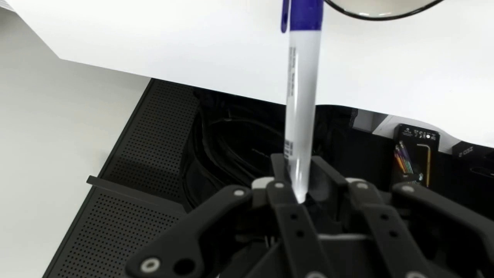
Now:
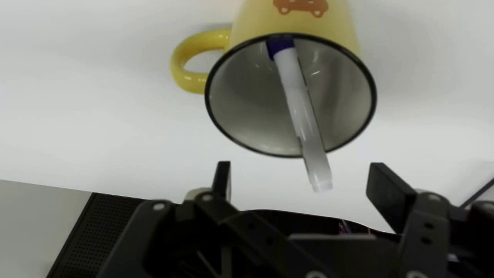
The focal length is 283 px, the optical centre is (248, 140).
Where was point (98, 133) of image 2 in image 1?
out of view
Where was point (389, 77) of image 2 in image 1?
out of view
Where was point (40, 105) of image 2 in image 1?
out of view
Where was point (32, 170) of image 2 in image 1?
[90, 47]
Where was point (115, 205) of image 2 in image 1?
[164, 109]
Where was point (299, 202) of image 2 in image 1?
[375, 96]
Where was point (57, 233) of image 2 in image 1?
[111, 128]
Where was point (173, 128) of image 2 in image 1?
out of view
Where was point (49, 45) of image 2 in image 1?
out of view
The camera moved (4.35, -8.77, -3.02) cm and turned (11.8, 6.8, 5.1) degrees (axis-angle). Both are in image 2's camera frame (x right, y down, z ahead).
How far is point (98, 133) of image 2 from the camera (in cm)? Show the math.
In image 1: out of view, so can't triangulate
Estimated depth ~ 37.9 cm
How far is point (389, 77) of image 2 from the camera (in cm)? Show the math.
In image 1: out of view, so can't triangulate
Estimated depth ~ 23.8 cm
